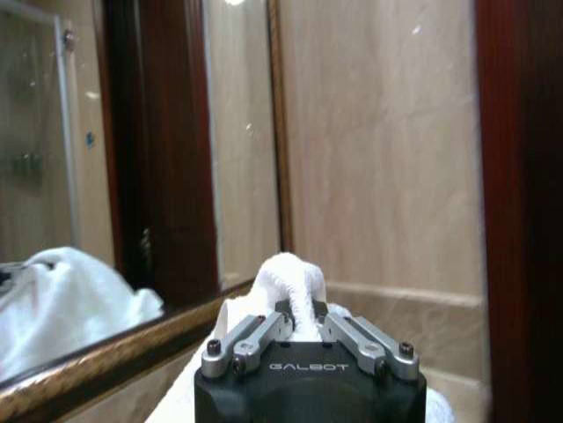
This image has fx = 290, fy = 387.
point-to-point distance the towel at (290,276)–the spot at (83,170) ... 171.1 centimeters.
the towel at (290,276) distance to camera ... 21.2 centimeters.
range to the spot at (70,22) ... 154.6 centimeters.
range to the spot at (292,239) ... 65.9 centimeters.
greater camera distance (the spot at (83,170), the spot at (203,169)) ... The spot at (83,170).
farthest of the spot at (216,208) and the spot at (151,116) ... The spot at (151,116).
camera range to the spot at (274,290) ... 21.1 centimeters.
